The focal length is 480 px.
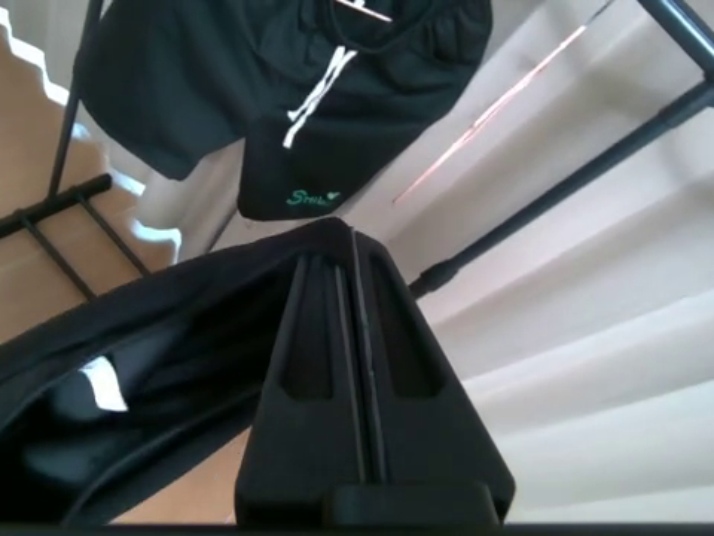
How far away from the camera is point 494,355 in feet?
3.32

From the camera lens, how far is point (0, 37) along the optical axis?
1.45m

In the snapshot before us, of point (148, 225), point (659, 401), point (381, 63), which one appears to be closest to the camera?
point (381, 63)

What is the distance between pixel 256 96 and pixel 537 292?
2.015ft

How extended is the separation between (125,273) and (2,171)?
0.44 meters

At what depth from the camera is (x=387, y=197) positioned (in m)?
0.96

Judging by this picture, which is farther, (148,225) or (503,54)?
(148,225)

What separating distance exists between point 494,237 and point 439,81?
0.26 metres

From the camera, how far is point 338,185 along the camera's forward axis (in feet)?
2.88

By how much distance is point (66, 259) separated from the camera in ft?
4.07

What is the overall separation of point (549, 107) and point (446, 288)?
0.40 meters

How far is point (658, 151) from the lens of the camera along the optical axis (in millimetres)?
711

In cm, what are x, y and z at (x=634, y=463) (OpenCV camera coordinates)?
(52.2, 37.1, 97.3)

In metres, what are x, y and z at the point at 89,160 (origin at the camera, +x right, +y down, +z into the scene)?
(-0.825, -0.334, 1.426)

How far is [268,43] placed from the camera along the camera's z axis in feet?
1.91

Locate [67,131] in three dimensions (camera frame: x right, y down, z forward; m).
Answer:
(-0.672, -0.317, 1.065)

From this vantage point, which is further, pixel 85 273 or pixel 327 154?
pixel 85 273

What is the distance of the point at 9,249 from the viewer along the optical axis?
45.99 inches

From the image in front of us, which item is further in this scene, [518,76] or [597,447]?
[597,447]

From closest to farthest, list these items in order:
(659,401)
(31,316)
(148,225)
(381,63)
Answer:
(381,63) → (659,401) → (31,316) → (148,225)

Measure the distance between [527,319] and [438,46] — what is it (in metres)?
0.53

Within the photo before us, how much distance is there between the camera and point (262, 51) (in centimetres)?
58.4

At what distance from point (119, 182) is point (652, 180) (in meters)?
1.36
